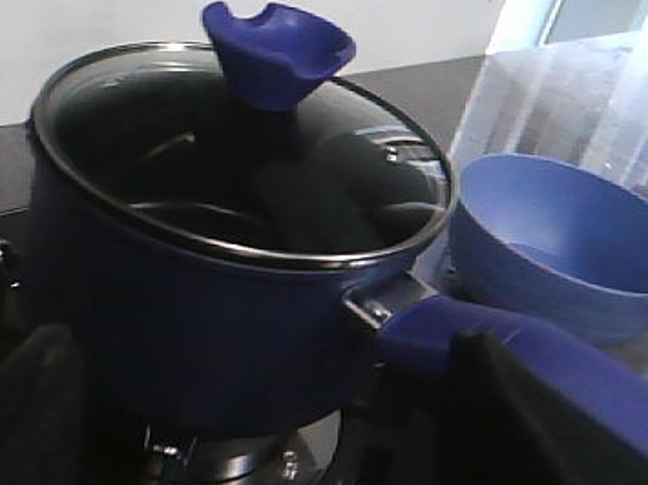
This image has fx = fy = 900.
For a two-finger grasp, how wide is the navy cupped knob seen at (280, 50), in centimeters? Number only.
4.9
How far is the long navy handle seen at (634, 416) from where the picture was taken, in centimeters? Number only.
22.4
